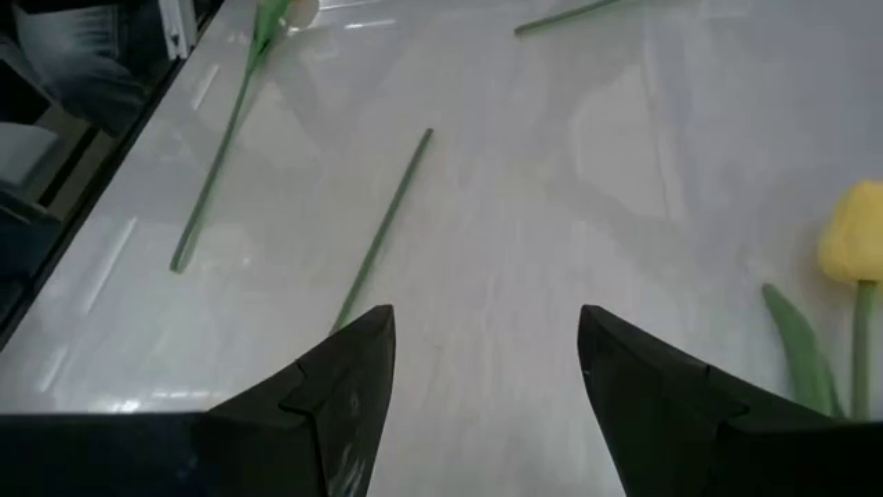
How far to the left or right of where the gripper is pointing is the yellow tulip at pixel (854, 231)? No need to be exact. It comes to 15 cm right.
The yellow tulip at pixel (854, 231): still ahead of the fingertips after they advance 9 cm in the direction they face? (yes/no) no
